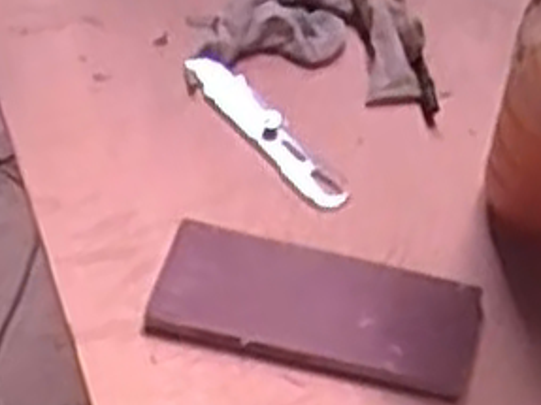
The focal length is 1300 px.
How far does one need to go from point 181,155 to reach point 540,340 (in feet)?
0.83

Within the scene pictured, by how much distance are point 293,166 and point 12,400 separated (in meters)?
0.93

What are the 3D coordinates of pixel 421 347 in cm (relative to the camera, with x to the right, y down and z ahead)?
(8.5, 8.2, 72.4)

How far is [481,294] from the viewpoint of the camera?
29.70 inches

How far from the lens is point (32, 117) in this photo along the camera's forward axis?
0.85m

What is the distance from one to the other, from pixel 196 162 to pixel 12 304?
0.98 m

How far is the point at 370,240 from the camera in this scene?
787 mm

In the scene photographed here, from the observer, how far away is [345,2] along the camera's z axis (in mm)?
918

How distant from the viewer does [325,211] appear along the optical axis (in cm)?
80.8

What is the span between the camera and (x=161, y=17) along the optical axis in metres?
0.91

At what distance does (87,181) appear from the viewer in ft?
2.65

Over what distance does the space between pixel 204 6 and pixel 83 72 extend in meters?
0.10

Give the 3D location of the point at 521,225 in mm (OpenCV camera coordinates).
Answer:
(152, 14, 782)

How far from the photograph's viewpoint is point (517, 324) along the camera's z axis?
0.75m

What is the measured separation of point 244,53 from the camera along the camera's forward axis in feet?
2.91

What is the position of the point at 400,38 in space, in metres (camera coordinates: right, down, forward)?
(0.087, -0.109, 0.876)

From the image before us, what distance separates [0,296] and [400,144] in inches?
40.23

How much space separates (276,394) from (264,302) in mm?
58
